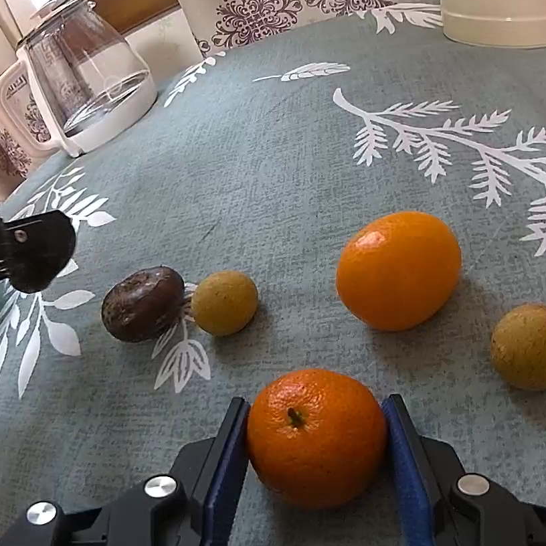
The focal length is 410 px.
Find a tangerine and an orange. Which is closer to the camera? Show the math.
Tangerine: at (318, 441), depth ≈ 9.6 cm
Orange: at (398, 270), depth ≈ 12.7 cm
Comparison: 9.6 < 12.7
Answer: tangerine
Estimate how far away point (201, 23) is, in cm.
48.0
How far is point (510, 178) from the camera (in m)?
0.17
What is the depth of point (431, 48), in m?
0.31
